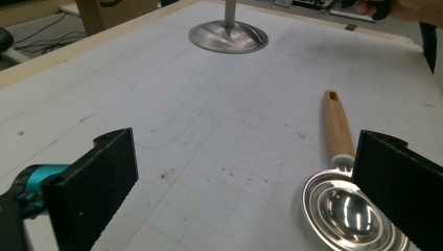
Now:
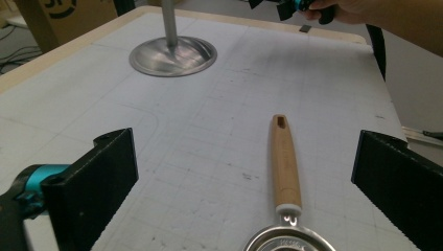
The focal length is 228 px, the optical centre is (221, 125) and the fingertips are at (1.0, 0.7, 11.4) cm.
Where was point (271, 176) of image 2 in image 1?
[324, 137]
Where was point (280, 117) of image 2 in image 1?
[332, 92]
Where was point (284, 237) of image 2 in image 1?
[338, 181]
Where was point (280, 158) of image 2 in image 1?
[335, 121]
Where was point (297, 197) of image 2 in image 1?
[351, 150]
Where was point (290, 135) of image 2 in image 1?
[342, 107]
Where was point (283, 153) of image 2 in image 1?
[337, 118]
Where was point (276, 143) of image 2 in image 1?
[329, 111]
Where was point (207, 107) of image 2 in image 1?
[262, 79]
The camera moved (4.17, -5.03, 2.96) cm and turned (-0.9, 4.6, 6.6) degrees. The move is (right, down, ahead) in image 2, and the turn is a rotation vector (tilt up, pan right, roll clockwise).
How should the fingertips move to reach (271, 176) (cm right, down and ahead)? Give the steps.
Same point in image 1: (324, 137)
Lens distortion: small
Without the rotation = (324, 137) rotated by (0.9, -4.6, -6.6) degrees = (303, 123)
Parallax in y = 123 − 176 = -53 px
Pixels from centre = 123 − 125 = -2 px
Depth = (focal length × move down − pixels from centre × move ahead) ÷ parallax = (228 × (-5.03) − (-2) × 2.96) ÷ (-53) = (-1146.84 − (-5.92)) ÷ (-53) = -1140.92 ÷ (-53) = 21.5 cm
Right of the camera = (x − centre x) × depth ÷ focal length = (271 − 221) × 21.5 ÷ 228 = 4.7 cm
Down from the camera = (y − centre y) × depth ÷ focal length = (176 − 125) × 21.5 ÷ 228 = 4.8 cm
From the fingertips = (right, down, depth) − fingertips = (4.7, 4.8, 21.5) − (1.0, 0.7, 11.4) = (3.7, 4.1, 10.1) cm
Between the fingers? no
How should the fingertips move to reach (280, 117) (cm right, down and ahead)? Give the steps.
Same point in image 1: (332, 92)
Lens distortion: small
Without the rotation = (332, 92) rotated by (0.9, -4.6, -6.6) degrees = (306, 78)
Parallax in y = 78 − 117 = -39 px
Pixels from centre = 78 − 125 = -47 px
Depth = (focal length × move down − pixels from centre × move ahead) ÷ parallax = (228 × (-5.03) − (-47) × 2.96) ÷ (-39) = (-1146.84 − (-139.12)) ÷ (-39) = -1007.72 ÷ (-39) = 25.8 cm
Right of the camera = (x − centre x) × depth ÷ focal length = (280 − 221) × 25.8 ÷ 228 = 6.7 cm
Down from the camera = (y − centre y) × depth ÷ focal length = (117 − 125) × 25.8 ÷ 228 = -0.9 cm
From the fingertips = (right, down, depth) − fingertips = (6.7, -0.9, 25.8) − (1.0, 0.7, 11.4) = (5.7, -1.6, 14.4) cm
Between the fingers? no
